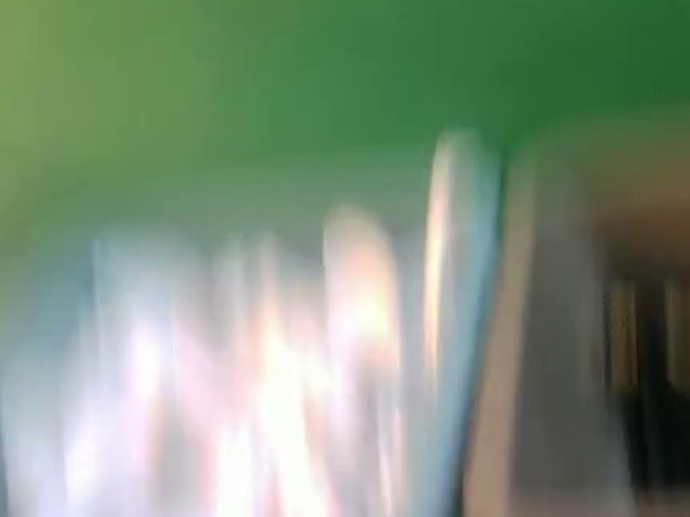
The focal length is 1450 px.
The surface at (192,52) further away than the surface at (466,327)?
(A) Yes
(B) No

A

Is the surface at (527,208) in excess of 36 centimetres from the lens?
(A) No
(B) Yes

B

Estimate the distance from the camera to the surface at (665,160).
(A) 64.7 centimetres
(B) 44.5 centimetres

A

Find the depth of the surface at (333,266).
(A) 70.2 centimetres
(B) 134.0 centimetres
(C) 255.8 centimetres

A

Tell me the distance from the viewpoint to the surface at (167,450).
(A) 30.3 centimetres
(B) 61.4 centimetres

B

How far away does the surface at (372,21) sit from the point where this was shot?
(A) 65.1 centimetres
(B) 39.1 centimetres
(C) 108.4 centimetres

A

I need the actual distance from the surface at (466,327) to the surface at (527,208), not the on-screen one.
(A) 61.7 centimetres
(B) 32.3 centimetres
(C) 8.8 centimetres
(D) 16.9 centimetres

C

